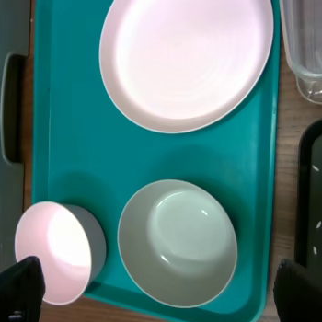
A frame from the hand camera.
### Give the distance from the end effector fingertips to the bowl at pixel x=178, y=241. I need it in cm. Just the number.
23.1

